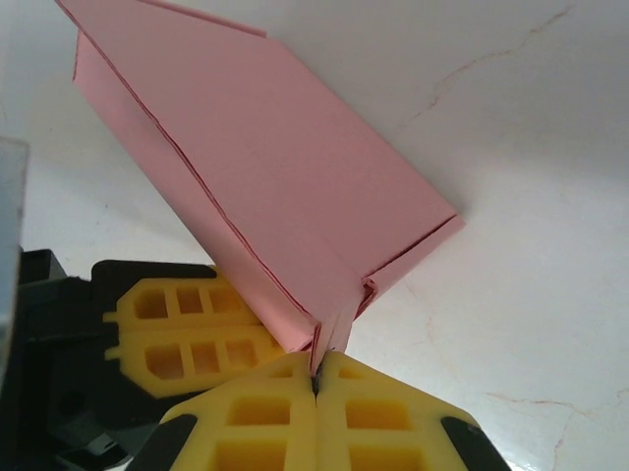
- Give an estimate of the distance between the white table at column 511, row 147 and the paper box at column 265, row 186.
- approx. 0.130 metres
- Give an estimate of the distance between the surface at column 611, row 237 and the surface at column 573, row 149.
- approx. 0.043 metres
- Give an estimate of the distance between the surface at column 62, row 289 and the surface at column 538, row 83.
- approx. 0.207 metres
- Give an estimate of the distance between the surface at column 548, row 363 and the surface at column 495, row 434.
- approx. 0.045 metres
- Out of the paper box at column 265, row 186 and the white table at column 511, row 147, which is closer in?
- the paper box
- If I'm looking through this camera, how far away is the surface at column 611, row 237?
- approx. 0.169 metres
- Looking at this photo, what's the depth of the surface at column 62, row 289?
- approx. 0.108 metres
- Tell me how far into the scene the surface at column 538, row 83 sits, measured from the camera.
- approx. 0.177 metres
